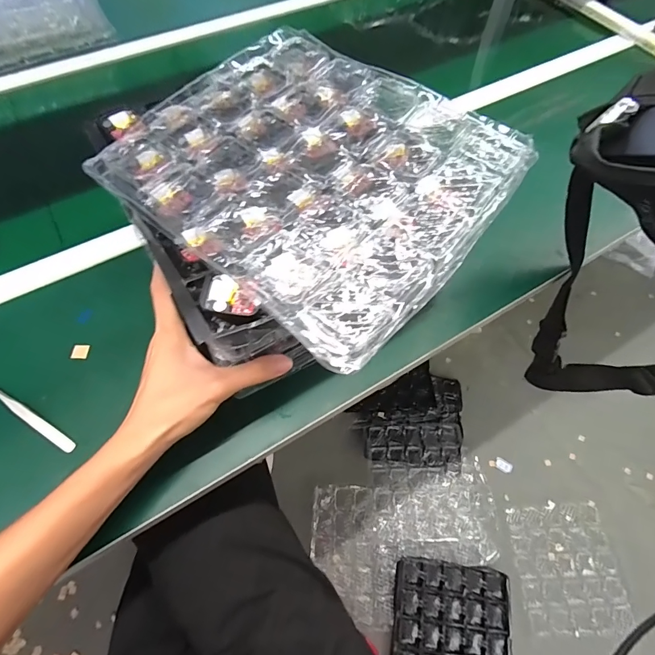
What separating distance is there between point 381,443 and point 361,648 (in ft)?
2.08

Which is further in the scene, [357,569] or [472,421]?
[472,421]

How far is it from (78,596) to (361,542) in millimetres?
684

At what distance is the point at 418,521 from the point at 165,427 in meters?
0.84

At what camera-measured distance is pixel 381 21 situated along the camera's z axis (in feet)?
3.19

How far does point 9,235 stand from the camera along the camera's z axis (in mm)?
491

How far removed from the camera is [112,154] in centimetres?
32.1

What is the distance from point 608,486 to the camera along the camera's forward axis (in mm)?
1028

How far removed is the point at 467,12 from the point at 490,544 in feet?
4.58

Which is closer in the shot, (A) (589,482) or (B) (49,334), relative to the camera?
(B) (49,334)

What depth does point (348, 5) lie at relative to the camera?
901mm

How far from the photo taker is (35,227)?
49.4 cm

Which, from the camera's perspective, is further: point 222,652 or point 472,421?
point 472,421

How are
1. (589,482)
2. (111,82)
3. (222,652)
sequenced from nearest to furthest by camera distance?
(222,652) < (111,82) < (589,482)

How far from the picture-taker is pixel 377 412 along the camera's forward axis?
108.8cm

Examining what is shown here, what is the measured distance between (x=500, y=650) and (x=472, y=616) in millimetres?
80

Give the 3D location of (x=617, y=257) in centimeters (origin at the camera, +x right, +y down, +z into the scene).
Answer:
(107.5, -25.8, 144.4)

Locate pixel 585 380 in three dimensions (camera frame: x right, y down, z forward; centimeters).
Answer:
(29.5, 6.1, 44.5)

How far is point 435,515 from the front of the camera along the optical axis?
3.174 ft

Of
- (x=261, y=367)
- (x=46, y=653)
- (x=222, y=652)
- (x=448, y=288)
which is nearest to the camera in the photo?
(x=261, y=367)

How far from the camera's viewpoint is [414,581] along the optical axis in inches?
35.07

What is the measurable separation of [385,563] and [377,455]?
245 mm

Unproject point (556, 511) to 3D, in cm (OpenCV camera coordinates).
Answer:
(58.0, 46.6, 98.8)
